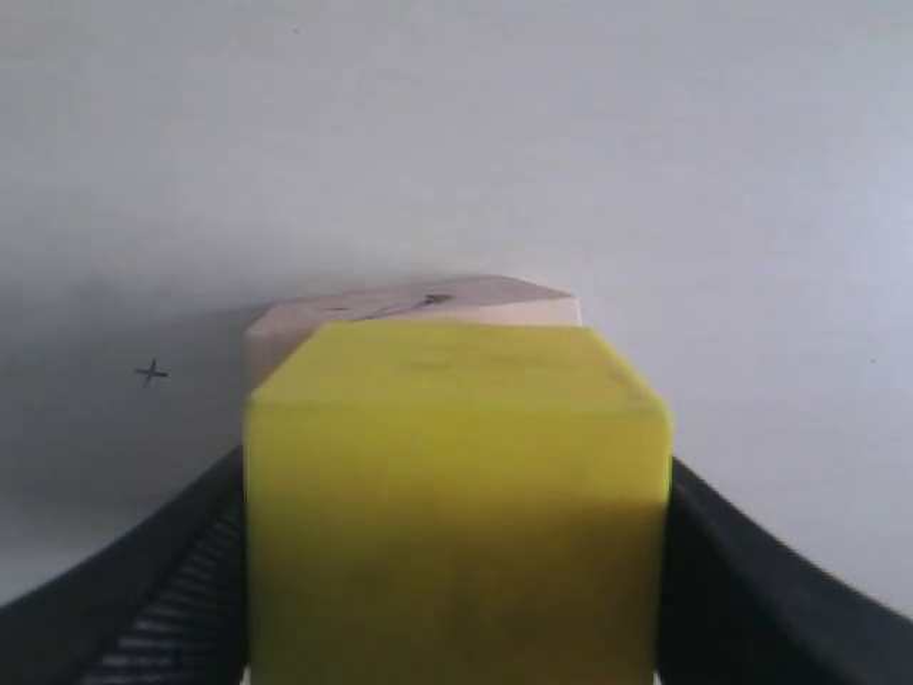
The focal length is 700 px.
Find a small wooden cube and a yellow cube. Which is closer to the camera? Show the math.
Small wooden cube: pixel (487, 298), depth ≈ 18.0 cm
Yellow cube: pixel (458, 481), depth ≈ 9.6 cm
Depths: 9.6 < 18.0
Answer: yellow cube
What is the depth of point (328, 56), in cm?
22.7
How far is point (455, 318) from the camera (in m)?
0.17
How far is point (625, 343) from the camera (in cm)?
25.2
